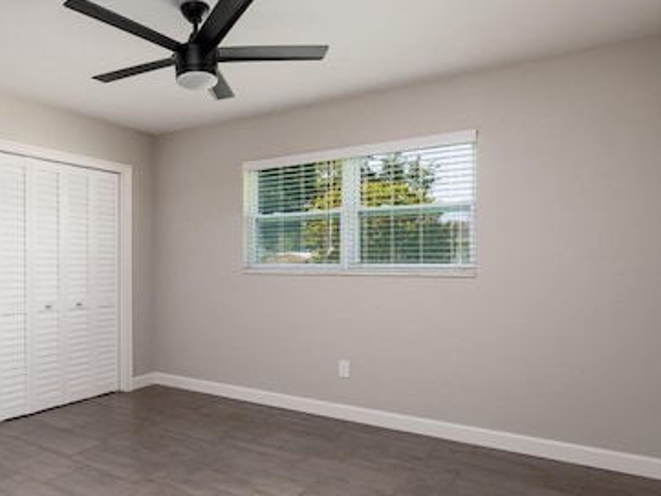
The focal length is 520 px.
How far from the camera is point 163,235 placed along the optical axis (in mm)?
5041

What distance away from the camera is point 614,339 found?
3426mm

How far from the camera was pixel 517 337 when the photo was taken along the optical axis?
3650mm

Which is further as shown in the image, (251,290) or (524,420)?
(251,290)

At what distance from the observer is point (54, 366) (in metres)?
4.02

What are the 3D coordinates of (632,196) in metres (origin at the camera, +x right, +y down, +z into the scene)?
(1.68, -0.28, 3.41)

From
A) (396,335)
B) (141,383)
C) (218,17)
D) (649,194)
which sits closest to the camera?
(218,17)

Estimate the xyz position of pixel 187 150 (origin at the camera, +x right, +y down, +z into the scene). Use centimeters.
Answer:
(-140, -94, 495)

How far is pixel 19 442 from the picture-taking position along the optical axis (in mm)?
3207

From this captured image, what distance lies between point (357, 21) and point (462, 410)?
259 cm

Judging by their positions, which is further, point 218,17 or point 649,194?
point 649,194

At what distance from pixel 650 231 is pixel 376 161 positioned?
1.74m

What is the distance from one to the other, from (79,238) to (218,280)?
130 centimetres

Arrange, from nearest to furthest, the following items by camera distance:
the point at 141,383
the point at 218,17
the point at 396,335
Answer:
the point at 218,17, the point at 396,335, the point at 141,383

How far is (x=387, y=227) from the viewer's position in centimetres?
411

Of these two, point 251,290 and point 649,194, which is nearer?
point 649,194

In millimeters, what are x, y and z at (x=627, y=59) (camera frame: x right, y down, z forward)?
(1653, -1075, 3455)

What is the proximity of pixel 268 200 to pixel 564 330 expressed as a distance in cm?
244

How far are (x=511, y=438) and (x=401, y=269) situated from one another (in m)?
1.31

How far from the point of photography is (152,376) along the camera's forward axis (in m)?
5.00

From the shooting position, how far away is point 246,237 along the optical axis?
464cm

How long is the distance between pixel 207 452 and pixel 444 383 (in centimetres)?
170

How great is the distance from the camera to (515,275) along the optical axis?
12.0ft
